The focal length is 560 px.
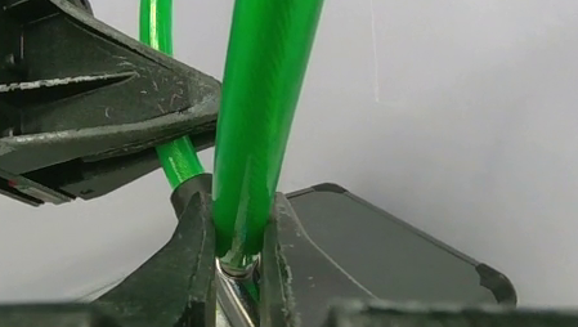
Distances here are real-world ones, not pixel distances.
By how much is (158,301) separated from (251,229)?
0.143 feet

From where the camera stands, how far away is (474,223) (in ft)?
2.56

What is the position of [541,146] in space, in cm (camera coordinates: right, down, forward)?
(29.9, -2.2, 68.8)

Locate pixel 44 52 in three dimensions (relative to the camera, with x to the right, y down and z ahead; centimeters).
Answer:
(-9.0, -4.1, 19.6)

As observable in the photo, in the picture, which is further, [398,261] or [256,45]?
[398,261]

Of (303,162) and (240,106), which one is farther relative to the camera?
(303,162)

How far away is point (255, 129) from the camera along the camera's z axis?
9.7 cm

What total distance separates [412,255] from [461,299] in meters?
0.09

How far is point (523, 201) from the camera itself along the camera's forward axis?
0.72 m

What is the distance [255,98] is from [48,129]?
0.394 feet

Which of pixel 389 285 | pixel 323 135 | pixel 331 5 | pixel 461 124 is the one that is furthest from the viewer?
pixel 323 135

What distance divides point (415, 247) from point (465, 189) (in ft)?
0.41

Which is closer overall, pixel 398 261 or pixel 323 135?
pixel 398 261

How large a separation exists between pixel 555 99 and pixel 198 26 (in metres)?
0.51

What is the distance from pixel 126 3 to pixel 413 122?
17.19 inches

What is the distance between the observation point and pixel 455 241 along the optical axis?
811mm

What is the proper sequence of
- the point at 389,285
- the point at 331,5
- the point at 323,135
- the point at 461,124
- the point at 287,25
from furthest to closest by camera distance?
the point at 323,135 → the point at 331,5 → the point at 461,124 → the point at 389,285 → the point at 287,25

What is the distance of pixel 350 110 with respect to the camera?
0.87 meters

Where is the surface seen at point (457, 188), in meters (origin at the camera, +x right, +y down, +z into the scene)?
(0.228, 0.033, 0.782)

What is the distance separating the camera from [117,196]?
0.84 meters

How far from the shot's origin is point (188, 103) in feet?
0.59

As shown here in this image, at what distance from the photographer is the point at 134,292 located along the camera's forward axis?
81mm

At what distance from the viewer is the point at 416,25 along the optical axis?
29.51 inches
